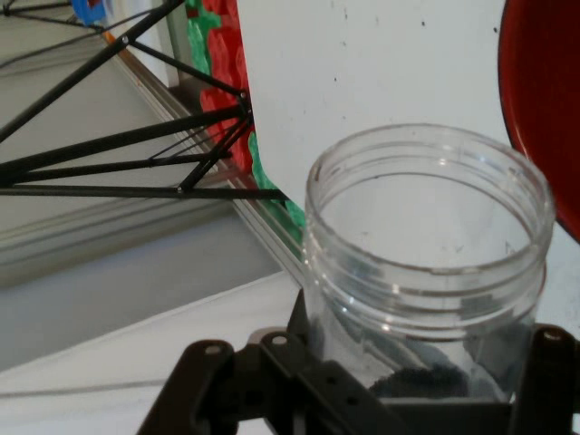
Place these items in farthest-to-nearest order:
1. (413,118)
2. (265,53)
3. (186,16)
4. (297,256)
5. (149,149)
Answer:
(149,149) → (186,16) → (297,256) → (265,53) → (413,118)

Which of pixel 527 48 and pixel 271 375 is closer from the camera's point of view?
pixel 271 375

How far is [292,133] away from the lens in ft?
2.15

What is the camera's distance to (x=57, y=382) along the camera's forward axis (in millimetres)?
764

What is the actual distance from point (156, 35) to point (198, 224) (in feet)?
1.42

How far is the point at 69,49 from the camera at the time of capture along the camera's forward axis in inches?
101.91

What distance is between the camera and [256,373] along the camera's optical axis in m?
0.14

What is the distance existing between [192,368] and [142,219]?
972 millimetres

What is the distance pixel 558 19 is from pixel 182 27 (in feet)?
3.51

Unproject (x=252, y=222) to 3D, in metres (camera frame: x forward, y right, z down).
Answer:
(1.005, -0.068, 0.007)

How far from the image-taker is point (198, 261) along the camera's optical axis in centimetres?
99.3

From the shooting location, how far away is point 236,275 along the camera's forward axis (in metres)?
0.94

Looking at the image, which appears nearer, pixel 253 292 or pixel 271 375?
pixel 271 375

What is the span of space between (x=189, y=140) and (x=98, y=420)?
0.80 meters

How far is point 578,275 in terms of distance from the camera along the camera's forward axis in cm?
32.0

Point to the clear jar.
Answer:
[426, 263]

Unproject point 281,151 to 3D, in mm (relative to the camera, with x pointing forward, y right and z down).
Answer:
(709, -11, -87)

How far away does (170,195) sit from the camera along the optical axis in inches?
30.96
